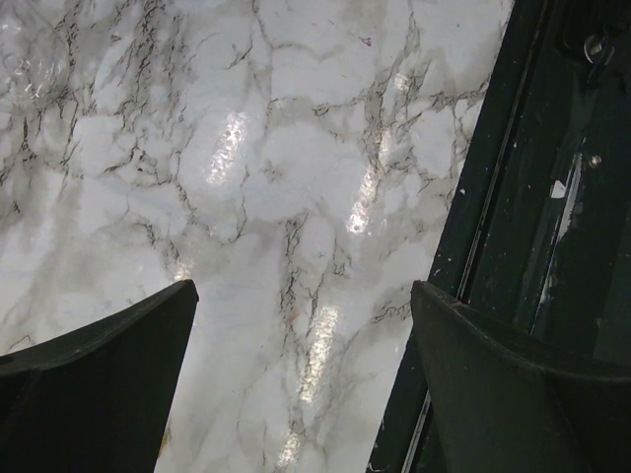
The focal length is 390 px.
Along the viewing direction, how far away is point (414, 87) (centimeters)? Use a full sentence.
Point (414, 87) has a depth from the camera of 30.8 centimeters.

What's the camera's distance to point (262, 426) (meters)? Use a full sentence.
The depth of point (262, 426) is 0.272 meters.

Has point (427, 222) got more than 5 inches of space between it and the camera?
Yes.

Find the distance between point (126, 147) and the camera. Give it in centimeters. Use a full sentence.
From where the picture was taken, point (126, 147) is about 26.4 centimeters away.

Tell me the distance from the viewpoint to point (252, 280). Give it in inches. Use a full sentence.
Point (252, 280) appears at a camera distance of 10.9 inches.

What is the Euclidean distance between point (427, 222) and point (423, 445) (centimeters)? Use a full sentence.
The distance separating point (427, 222) and point (423, 445) is roughly 17.4 centimeters.

